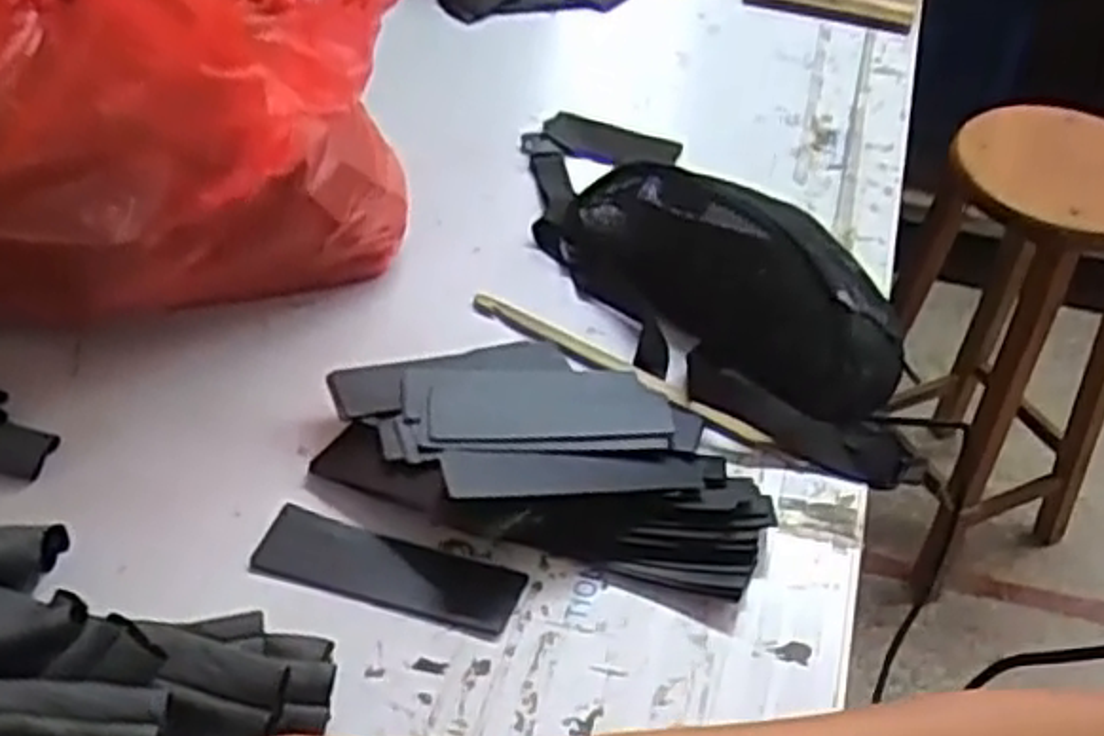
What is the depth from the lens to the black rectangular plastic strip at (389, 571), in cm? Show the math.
Edges: (264, 534), (516, 608)
Physical size across the view ≈ 15.0 cm
Size in pixels = √((516 - 264)² + (608 - 534)²) = 263 px
Focal length ≈ 1120 px
Depth = focal length · physical size / size in pixels = 1120 · 15.0 / 263 = 63.9 cm
